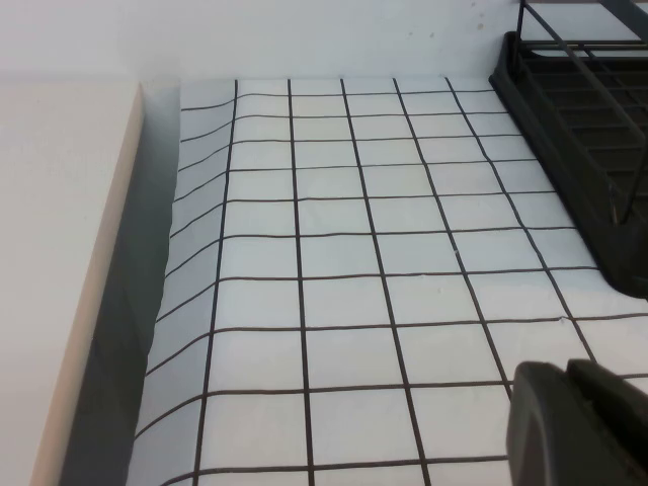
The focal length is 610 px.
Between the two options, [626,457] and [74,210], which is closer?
[626,457]

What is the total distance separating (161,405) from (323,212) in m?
0.175

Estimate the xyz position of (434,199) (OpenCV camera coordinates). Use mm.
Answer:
(76, -34, 434)

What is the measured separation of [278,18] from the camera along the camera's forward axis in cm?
54.5

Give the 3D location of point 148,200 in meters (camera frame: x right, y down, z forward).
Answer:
(-0.179, -0.048, 0.620)

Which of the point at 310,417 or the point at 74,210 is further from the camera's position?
the point at 74,210

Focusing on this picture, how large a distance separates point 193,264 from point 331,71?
0.280 meters

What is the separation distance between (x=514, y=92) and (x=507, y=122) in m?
0.025

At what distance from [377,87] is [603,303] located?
12.05 inches

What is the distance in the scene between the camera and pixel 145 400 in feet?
1.004

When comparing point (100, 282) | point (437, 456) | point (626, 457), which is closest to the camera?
point (626, 457)

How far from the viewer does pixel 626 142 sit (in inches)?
18.79

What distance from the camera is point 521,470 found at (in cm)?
10.7

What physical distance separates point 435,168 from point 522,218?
0.264ft

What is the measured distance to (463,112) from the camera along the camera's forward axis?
53.8cm

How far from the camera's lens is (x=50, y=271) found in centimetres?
37.1

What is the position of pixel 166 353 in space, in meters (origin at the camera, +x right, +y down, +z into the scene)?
(-0.084, 0.056, 0.326)

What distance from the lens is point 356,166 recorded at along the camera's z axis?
18.37 inches

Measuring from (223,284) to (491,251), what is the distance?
0.168 meters

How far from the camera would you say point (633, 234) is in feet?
1.173

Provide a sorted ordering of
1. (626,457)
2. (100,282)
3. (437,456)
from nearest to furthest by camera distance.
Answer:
(626,457) → (437,456) → (100,282)

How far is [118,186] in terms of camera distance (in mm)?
455

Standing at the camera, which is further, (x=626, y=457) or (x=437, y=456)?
(x=437, y=456)
